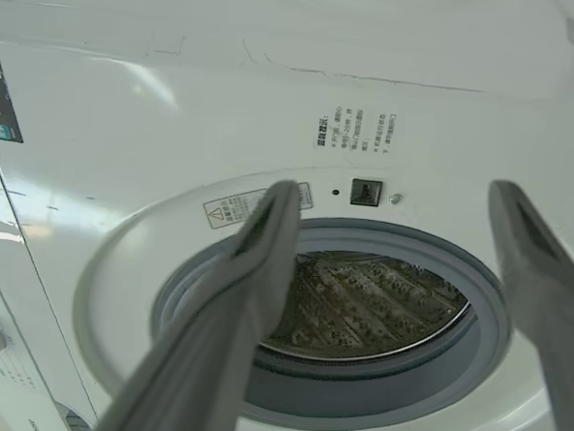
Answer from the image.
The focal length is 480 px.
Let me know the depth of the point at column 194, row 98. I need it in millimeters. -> 293
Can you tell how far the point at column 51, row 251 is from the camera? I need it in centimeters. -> 39.9
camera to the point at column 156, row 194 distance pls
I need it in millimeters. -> 348
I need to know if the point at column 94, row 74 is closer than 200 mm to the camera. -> No
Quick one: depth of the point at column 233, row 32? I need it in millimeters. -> 306
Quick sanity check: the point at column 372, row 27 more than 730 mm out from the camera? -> No
